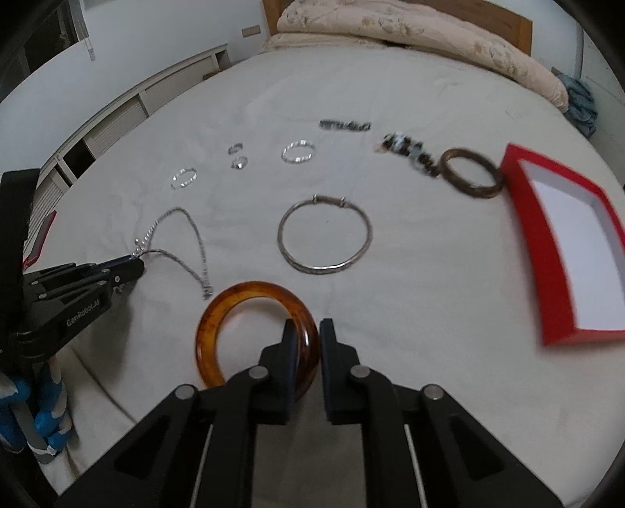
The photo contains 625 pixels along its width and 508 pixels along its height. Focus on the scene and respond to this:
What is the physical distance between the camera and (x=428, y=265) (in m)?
0.149

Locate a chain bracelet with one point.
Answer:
(346, 125)

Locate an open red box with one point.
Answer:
[547,250]

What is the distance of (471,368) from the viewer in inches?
4.23

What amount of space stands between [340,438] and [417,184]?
20.3 centimetres

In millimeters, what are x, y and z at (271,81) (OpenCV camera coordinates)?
(-96, -451, 469)

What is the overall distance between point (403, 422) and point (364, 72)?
0.647m

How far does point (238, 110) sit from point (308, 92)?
13.5cm

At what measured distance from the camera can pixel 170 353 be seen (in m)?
0.138

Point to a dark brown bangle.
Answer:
(471, 178)

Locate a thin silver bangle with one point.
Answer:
(324, 238)

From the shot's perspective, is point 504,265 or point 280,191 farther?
point 280,191

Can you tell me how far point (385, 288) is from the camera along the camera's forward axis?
0.476 ft

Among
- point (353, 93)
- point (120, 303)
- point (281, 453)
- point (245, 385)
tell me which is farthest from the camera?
point (353, 93)

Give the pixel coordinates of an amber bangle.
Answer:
[227, 307]

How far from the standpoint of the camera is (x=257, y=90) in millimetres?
434

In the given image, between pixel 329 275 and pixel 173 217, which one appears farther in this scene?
pixel 173 217

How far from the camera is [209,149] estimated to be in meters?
0.286

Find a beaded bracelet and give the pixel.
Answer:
[406,151]

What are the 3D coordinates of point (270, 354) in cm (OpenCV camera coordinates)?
(-1.6, 3.7, 9.1)

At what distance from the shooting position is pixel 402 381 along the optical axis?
11.3cm

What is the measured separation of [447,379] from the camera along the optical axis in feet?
0.354

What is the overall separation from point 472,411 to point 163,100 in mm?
1838
